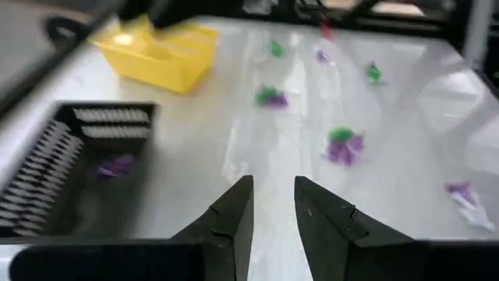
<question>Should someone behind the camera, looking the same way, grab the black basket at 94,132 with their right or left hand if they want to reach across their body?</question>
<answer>right</answer>
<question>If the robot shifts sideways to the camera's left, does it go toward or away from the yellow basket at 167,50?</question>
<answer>toward</answer>
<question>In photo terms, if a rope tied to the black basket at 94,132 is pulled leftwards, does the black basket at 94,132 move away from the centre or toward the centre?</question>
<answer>away from the centre</answer>
